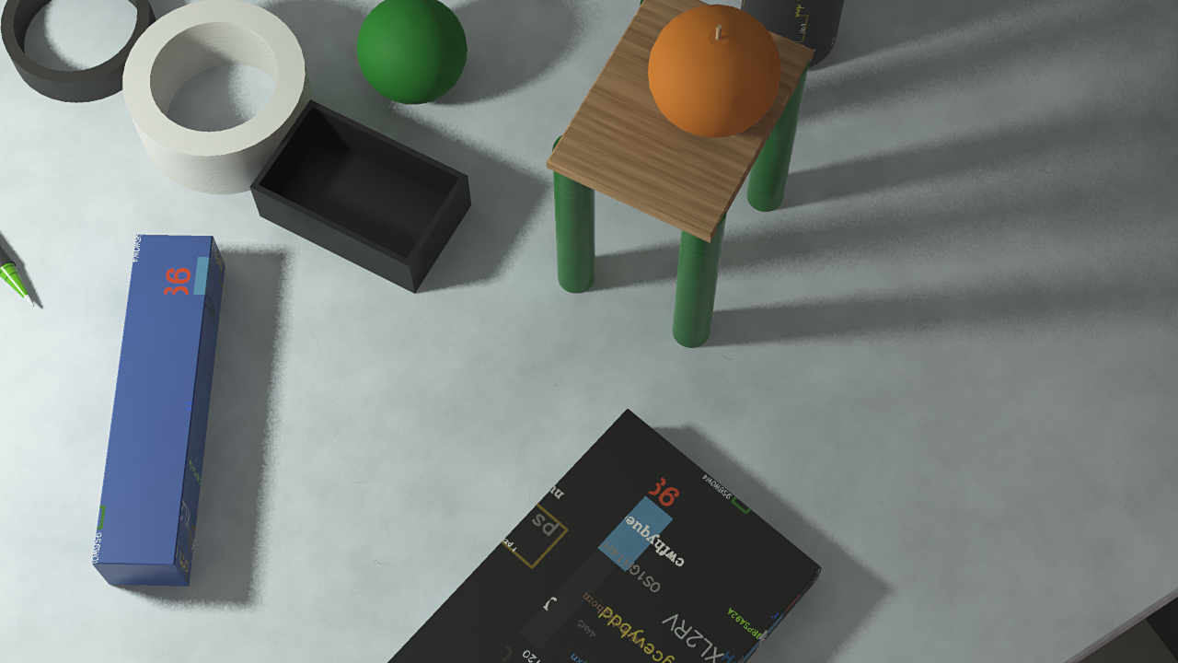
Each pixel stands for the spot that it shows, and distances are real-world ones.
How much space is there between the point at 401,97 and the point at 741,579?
355mm

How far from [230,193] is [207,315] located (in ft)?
0.326

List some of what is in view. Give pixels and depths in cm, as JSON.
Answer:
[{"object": "tray", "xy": [362, 195], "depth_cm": 114.3}, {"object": "box", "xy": [160, 412], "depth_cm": 104.6}]

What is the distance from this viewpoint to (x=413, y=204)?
1140 millimetres

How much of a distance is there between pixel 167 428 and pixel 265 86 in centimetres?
24.8

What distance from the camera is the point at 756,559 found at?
1.030 m

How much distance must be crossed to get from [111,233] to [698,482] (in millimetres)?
385

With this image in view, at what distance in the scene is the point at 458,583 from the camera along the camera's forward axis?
104.9 centimetres

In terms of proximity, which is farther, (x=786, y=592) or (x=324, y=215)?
(x=324, y=215)

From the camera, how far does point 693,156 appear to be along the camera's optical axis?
0.983 m

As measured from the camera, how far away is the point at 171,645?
3.396ft

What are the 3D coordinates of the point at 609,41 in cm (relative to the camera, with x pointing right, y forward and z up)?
(1.3, 119.0, 18.2)

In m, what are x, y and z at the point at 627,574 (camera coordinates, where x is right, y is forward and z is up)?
(0.021, 1.027, -0.131)

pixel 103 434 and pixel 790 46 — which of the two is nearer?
pixel 790 46

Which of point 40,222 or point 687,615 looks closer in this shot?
point 687,615

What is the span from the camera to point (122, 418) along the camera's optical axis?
3.429 ft

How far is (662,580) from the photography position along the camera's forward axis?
1025mm

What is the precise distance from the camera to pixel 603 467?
1052mm
